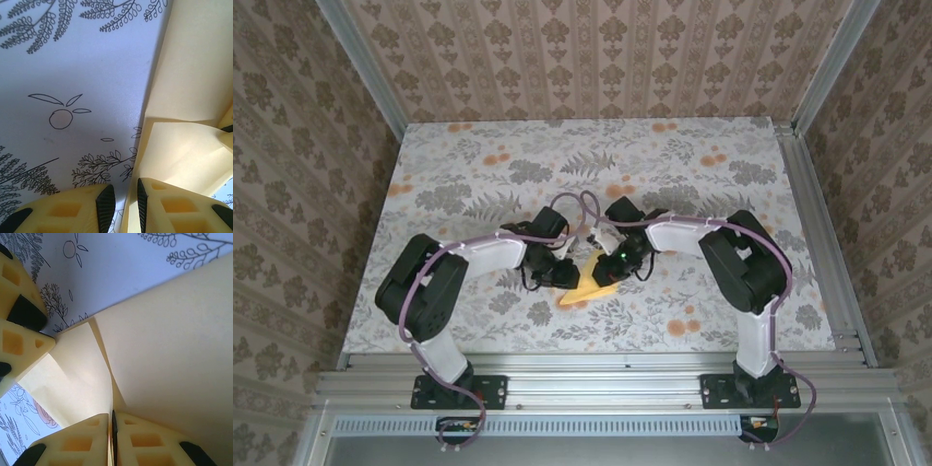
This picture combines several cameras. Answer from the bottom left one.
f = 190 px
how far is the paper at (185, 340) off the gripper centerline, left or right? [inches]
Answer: 1 right
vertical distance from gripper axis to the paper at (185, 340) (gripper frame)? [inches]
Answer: 2 up
